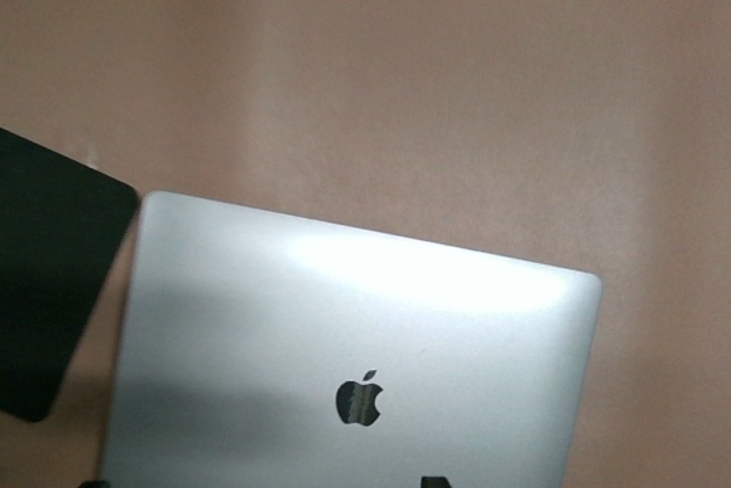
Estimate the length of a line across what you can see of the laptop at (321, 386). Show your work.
Actual span: about 30.6 cm
Edges: (119, 353), (572, 428)
Span in pixels = sqrt((572 - 119)^2 + (428 - 353)^2) = 459 px
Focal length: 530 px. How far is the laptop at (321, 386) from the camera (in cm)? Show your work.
Depth = focal length * actual span / span in pixels = 530 * 30.6 / 459 = 35.3 cm
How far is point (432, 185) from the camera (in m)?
0.342
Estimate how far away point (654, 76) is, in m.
0.350
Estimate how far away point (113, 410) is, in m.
0.329
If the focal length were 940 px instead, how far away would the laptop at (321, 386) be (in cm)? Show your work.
Depth = focal length * actual span / span in pixels = 940 * 30.6 / 459 = 62.7 cm
